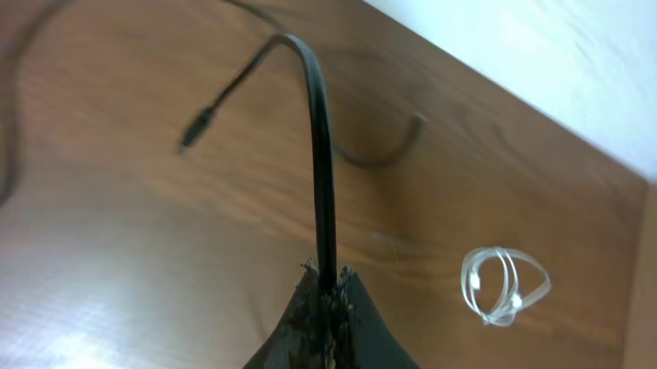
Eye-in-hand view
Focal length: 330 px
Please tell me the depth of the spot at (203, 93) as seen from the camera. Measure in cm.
around 39.1 centimetres
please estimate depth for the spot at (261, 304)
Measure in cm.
around 39.1 centimetres
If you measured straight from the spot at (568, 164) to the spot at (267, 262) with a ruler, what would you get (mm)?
around 545 millimetres
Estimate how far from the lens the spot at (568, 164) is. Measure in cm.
around 58.1 centimetres
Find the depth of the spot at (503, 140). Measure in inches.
around 21.2 inches
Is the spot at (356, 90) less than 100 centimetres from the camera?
yes
